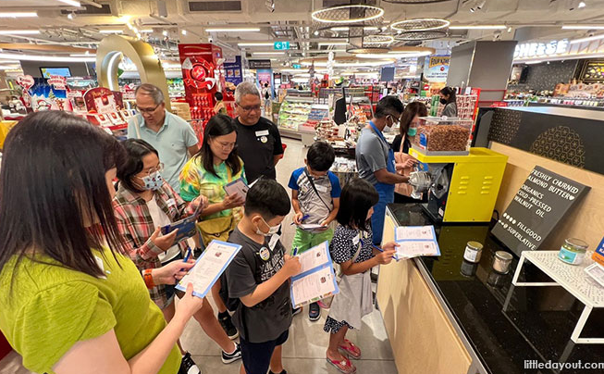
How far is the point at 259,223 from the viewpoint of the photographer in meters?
1.37

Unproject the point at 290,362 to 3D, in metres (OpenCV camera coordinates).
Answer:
(-0.08, 1.31, 2.11)

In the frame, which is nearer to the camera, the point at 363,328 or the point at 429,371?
the point at 429,371

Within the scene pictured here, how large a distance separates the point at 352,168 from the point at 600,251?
2.69 meters

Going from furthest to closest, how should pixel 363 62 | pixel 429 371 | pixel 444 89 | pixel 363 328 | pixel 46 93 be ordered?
pixel 363 62, pixel 444 89, pixel 46 93, pixel 363 328, pixel 429 371

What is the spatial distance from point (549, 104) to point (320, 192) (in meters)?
7.96

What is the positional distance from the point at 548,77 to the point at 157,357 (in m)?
18.9

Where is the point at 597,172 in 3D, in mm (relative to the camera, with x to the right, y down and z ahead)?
(1332, -65, 1269)

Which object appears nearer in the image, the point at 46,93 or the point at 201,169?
the point at 201,169

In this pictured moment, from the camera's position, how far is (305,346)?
7.35ft

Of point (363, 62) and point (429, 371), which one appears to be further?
point (363, 62)

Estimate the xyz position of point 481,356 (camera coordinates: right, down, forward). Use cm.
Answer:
(61, 57, 95)

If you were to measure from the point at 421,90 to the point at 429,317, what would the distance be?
473 inches

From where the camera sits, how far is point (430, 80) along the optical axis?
13367mm

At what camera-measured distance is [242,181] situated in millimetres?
1992

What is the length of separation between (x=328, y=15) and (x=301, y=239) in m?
2.58

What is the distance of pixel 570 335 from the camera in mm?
1014

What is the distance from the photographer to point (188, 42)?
9018 mm

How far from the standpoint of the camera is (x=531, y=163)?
165 cm

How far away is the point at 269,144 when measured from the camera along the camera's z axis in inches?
108

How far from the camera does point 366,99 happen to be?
684cm

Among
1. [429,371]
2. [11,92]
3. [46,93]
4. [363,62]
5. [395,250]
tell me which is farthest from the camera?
[363,62]

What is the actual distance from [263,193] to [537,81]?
18689 millimetres
